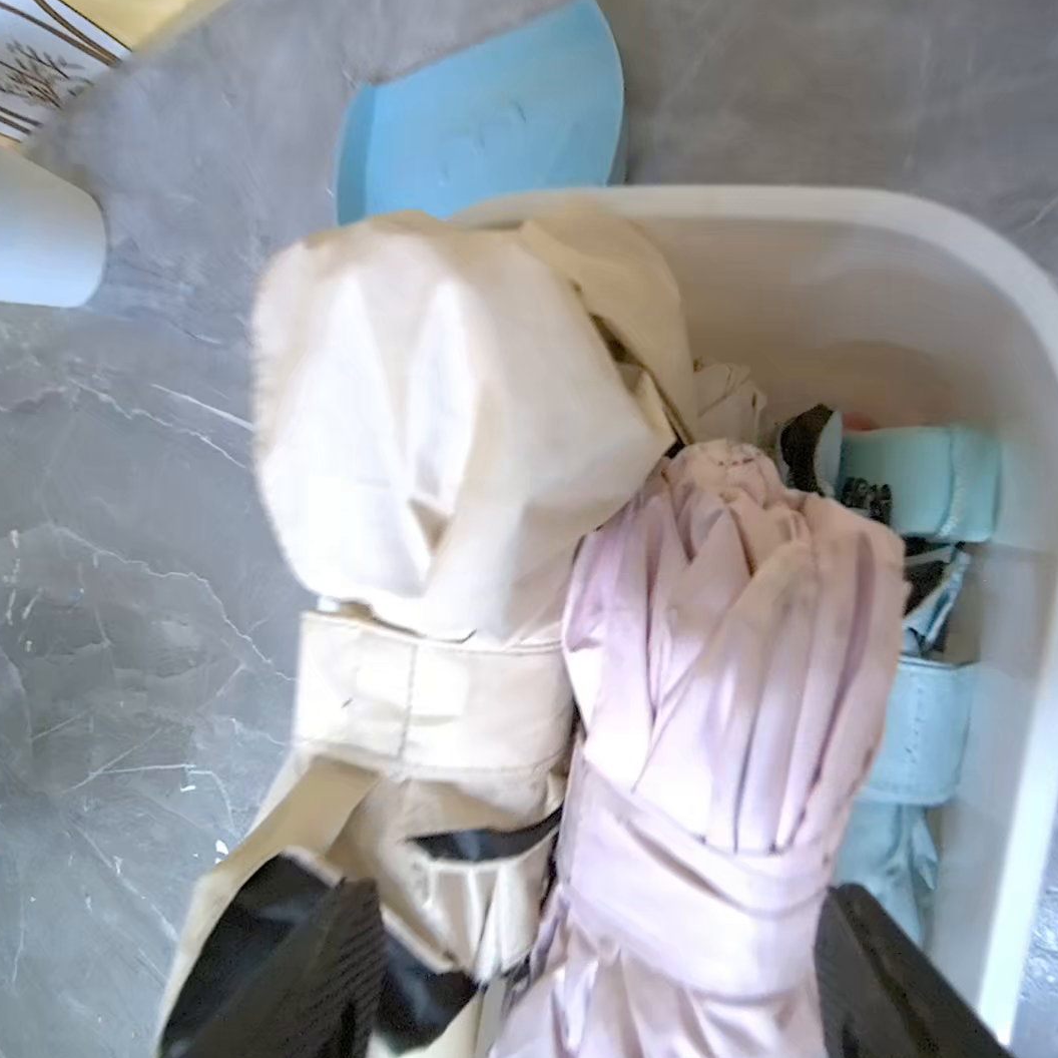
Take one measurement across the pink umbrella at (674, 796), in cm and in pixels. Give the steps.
Real size ≈ 5.3 cm
Edge pixels: (570, 779), (844, 826)
Size in pixels = √((844 − 570)² + (826 − 779)²) = 278 px
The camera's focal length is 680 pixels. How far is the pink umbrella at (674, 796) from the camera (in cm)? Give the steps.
Distance from the camera = focal length × real size / size in pixels = 680 × 5.3 / 278 = 13.0 cm
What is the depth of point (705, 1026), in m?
0.12
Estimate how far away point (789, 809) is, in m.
0.12
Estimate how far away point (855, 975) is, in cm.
8.4
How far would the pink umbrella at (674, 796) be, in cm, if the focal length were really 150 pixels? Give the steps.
Distance from the camera = focal length × real size / size in pixels = 150 × 5.3 / 278 = 2.9 cm
